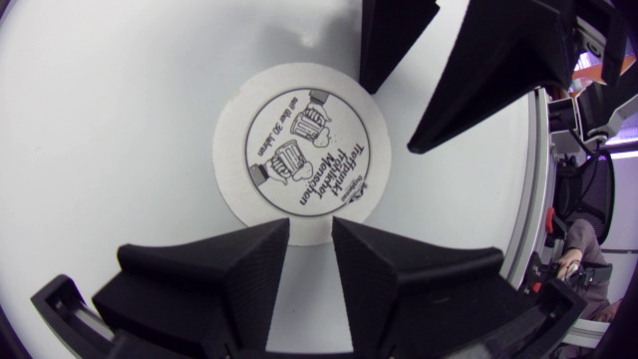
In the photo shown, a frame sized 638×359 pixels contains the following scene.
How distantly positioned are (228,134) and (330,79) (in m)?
0.066

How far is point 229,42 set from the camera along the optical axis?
113 millimetres

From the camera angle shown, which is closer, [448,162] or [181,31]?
[181,31]

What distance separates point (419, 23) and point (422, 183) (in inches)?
4.19

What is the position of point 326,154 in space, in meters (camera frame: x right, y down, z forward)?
(0.010, -0.004, 0.124)

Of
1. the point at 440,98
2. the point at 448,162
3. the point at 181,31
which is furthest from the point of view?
the point at 448,162

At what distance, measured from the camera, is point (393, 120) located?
139mm

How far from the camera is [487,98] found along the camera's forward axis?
6.1 centimetres

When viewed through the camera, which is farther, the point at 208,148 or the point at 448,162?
the point at 448,162

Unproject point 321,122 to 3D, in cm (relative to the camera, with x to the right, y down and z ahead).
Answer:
(0.7, -2.2, 12.4)

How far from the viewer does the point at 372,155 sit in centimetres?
13.2

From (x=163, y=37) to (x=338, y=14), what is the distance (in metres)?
0.117

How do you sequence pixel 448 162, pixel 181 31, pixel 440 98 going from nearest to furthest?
pixel 440 98
pixel 181 31
pixel 448 162

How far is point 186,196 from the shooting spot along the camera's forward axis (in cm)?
10.3

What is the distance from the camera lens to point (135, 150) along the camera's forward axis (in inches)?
3.75

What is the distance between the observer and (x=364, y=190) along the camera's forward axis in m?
0.129

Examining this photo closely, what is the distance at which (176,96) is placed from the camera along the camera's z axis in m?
0.103

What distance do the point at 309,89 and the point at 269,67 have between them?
2.6 centimetres

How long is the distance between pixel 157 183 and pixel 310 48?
0.117 metres

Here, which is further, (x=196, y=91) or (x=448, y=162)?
(x=448, y=162)

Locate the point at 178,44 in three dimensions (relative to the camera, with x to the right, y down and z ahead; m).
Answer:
(-0.076, -0.069, 0.104)

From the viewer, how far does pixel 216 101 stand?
4.32 inches
